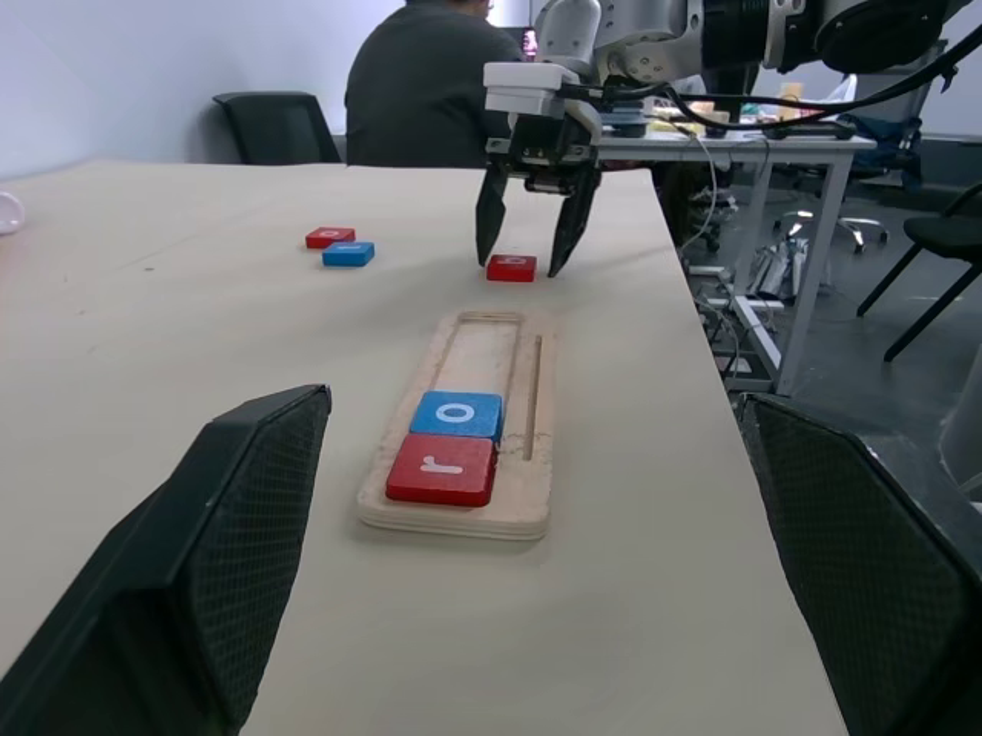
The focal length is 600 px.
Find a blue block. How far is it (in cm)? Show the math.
Pixel: (451, 414)
Edge pixels: (418, 410), (502, 419)
Apparent span = sqrt((502 - 418)^2 + (419 - 410)^2) = 84 px
Actual span: about 3.2 cm
Distance from the camera = focal length * actual span / apparent span = 600 * 3.2 / 84 = 22.9 cm
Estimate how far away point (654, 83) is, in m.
0.398
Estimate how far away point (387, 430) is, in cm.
22.3
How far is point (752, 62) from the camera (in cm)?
37.8
